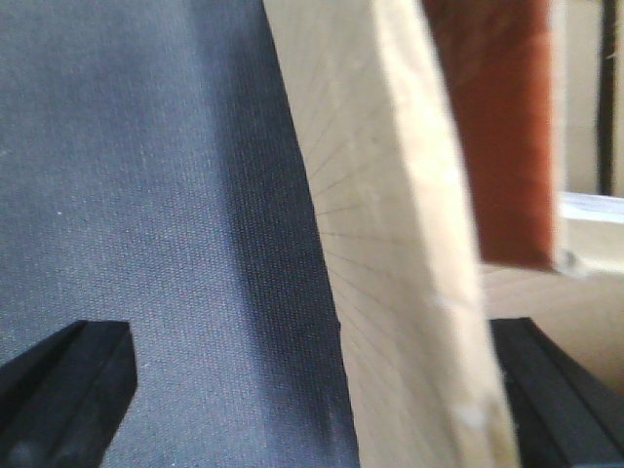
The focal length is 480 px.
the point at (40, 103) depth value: 9.7 inches
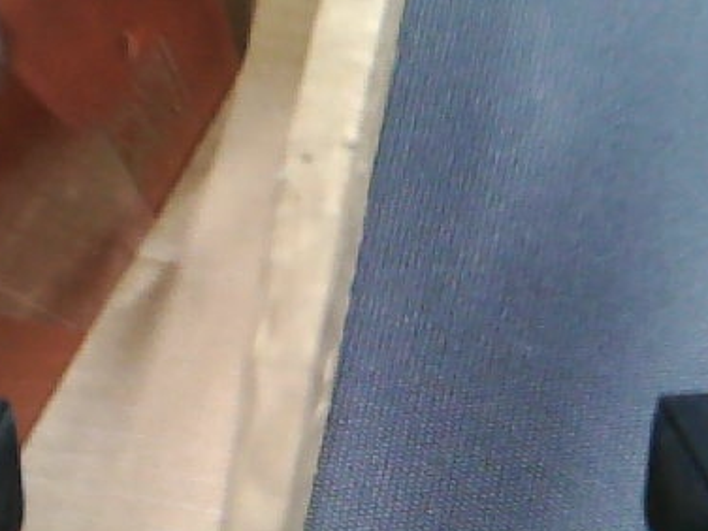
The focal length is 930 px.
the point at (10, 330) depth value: 8.0 inches
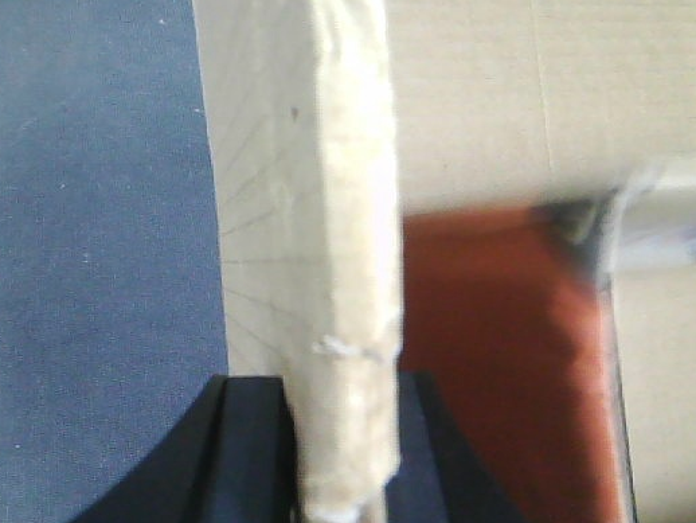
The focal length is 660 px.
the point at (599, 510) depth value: 5.0 inches
